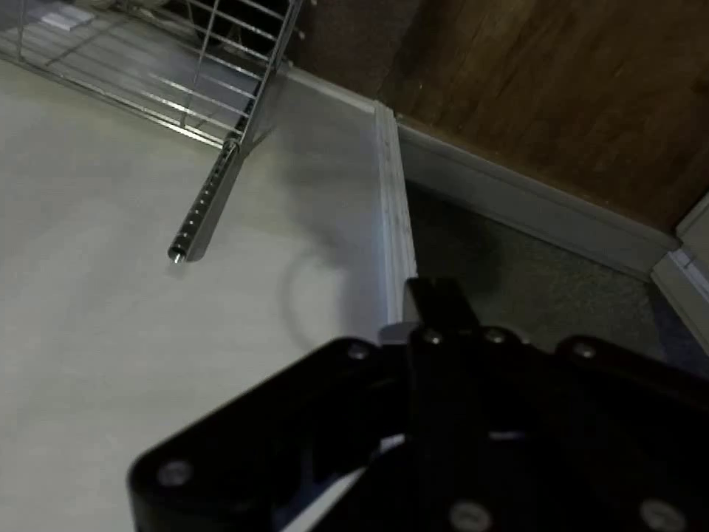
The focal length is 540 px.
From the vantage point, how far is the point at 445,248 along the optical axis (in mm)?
1769

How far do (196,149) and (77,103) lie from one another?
0.567 feet

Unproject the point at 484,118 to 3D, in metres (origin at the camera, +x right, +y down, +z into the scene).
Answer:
(0.404, -0.460, 1.707)

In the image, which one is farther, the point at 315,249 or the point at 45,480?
the point at 315,249

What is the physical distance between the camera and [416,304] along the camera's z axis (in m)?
0.153

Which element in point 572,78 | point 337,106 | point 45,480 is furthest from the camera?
point 572,78

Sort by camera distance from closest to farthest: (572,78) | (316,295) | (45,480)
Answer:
(45,480) < (316,295) < (572,78)

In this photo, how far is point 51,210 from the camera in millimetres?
585

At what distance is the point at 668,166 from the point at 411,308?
193.0 cm

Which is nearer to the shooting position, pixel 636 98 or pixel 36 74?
pixel 36 74

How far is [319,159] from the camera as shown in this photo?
0.933m

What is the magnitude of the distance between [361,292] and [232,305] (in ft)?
0.595

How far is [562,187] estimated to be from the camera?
6.021ft

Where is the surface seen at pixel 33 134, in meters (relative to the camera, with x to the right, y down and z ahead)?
(-0.402, -0.165, 0.668)

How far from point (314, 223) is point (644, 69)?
4.354 feet

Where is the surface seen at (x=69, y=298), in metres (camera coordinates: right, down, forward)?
(-0.276, 0.031, 0.516)

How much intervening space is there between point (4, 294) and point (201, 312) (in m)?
0.181

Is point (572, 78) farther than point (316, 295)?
Yes

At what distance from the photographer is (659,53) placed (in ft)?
5.187

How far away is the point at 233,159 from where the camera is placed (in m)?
0.772

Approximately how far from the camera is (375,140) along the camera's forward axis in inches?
42.65

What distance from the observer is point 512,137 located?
173.6cm

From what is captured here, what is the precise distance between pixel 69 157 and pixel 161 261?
0.200 metres
